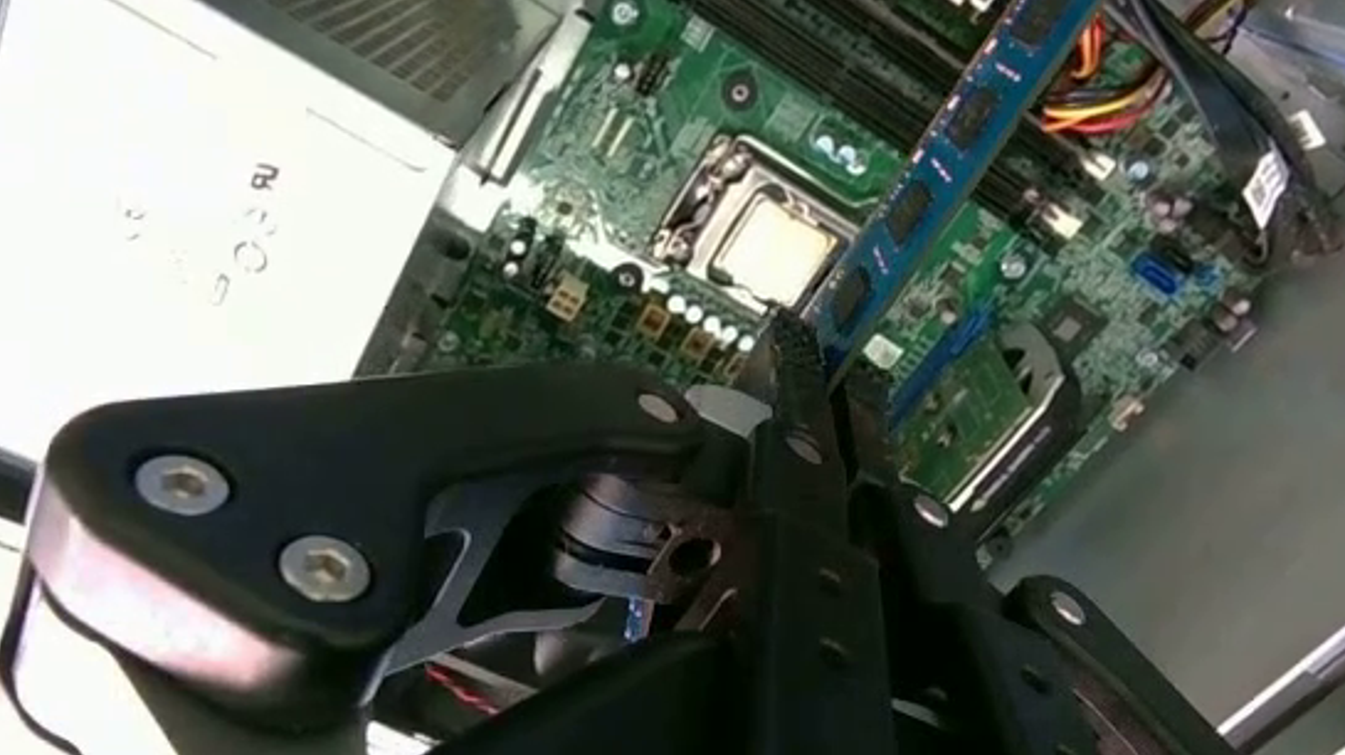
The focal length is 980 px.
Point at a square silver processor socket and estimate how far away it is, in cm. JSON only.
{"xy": [768, 243], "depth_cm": 33.3}
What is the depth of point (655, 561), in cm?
11.3
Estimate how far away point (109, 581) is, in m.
0.07
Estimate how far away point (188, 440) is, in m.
0.08
